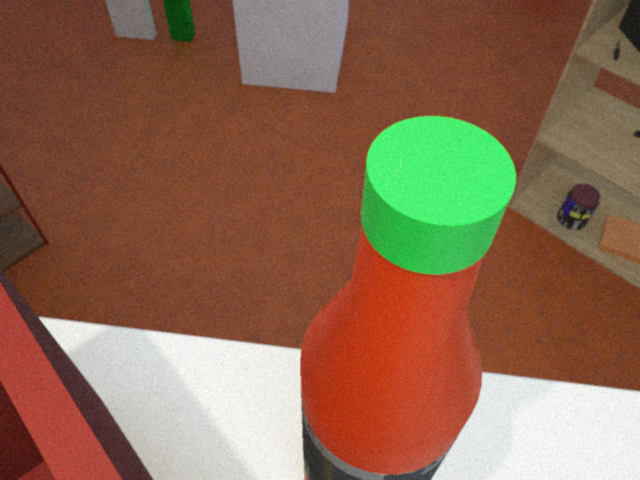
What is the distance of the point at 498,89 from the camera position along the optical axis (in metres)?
1.858

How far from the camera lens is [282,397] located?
0.331 m

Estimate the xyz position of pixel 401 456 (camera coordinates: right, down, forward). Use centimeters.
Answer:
(2.5, 6.6, 18.0)

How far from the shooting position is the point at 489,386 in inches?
13.23

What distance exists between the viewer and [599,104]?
4.762 feet

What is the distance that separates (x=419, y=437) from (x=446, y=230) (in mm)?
86

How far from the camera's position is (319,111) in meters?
1.788

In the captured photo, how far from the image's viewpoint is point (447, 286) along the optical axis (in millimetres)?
131

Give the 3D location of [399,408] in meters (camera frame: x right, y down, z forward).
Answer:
(0.022, 0.047, 0.166)

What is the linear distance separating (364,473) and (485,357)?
1.190 m

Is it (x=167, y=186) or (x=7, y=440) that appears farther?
(x=167, y=186)

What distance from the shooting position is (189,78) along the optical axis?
1.871 metres

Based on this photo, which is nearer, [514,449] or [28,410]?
[28,410]

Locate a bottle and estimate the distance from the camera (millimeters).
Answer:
(405, 308), 138 millimeters

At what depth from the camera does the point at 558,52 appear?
77.68 inches

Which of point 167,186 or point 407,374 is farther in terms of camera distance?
point 167,186

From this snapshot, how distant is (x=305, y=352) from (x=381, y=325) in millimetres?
50

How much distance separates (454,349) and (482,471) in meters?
0.180
